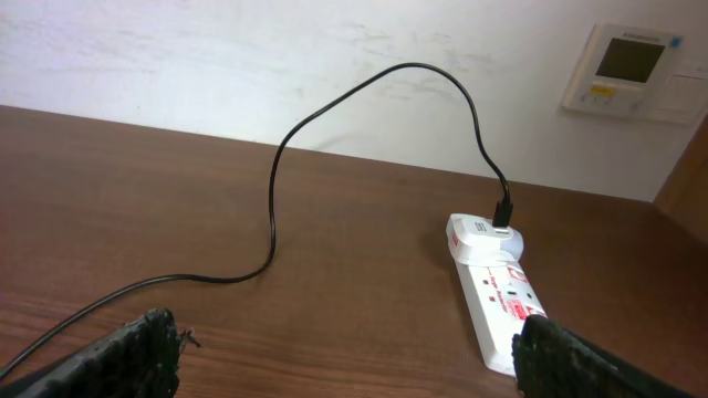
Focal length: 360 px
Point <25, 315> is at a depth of 27 cm.
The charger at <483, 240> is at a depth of 36 cm.
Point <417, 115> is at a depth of 59 cm.
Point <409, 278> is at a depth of 37 cm.
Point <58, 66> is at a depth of 56 cm.
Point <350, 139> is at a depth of 61 cm.
